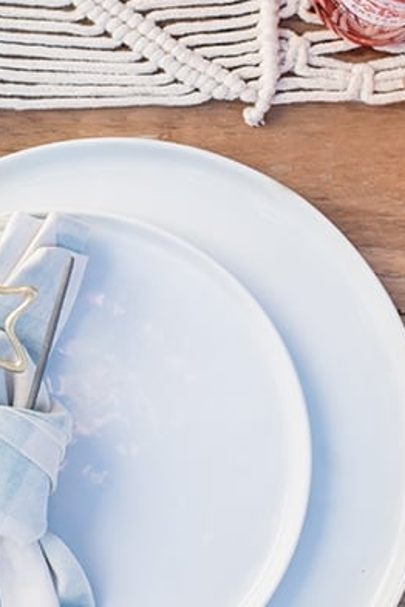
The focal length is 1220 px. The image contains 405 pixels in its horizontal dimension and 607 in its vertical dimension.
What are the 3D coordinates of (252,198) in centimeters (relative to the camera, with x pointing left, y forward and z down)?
(-3, 71, -6)

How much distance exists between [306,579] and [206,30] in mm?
326

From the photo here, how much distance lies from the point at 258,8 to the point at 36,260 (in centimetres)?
21

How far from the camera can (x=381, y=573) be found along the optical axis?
72 centimetres

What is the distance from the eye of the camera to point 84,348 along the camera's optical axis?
71 centimetres

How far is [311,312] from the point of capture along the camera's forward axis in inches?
28.1

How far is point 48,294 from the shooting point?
0.67m

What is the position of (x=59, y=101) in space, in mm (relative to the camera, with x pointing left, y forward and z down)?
(86, 729, -122)

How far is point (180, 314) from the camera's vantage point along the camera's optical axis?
71 centimetres

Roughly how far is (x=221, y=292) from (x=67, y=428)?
12 cm

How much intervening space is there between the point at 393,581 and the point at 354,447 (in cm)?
8

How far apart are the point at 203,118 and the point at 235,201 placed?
62 mm

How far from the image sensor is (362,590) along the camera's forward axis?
0.72m

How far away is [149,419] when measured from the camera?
0.71 meters

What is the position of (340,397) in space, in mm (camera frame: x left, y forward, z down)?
(-79, 714, 53)

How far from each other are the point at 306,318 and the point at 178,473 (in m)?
0.12

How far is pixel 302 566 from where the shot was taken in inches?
28.2

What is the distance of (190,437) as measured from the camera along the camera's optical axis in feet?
2.34
